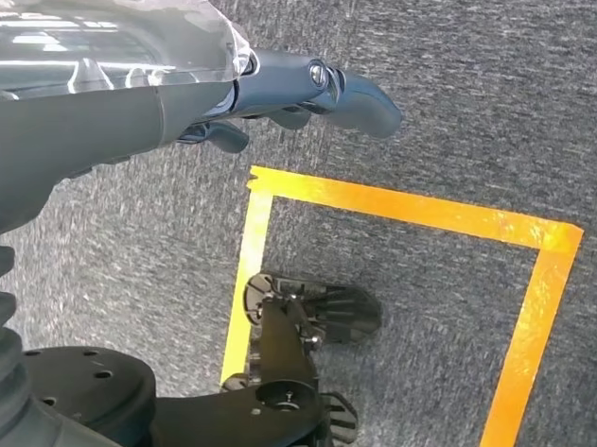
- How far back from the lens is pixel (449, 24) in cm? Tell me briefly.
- Close to 35.9 cm.
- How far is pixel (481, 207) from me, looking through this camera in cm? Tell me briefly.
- I'd estimate 36.1 cm.
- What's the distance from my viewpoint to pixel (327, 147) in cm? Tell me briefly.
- The camera is 40.6 cm from pixel (327, 147).
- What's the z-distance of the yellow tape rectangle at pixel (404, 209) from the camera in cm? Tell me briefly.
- That's 38.4 cm.
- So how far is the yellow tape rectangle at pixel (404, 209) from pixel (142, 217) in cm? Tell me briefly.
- I'd say 30.9 cm.
